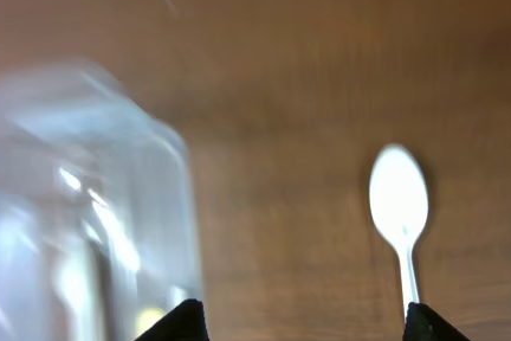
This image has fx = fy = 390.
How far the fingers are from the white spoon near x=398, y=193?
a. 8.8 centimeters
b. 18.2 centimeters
b
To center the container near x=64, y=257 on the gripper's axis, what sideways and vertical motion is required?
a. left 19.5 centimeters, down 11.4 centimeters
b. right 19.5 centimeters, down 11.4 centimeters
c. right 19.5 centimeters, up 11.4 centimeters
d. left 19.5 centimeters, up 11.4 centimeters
a
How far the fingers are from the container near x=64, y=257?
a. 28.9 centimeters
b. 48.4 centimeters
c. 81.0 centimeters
a
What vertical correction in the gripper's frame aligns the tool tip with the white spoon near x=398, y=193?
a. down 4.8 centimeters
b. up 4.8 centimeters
a
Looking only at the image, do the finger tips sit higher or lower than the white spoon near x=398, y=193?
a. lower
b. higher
a
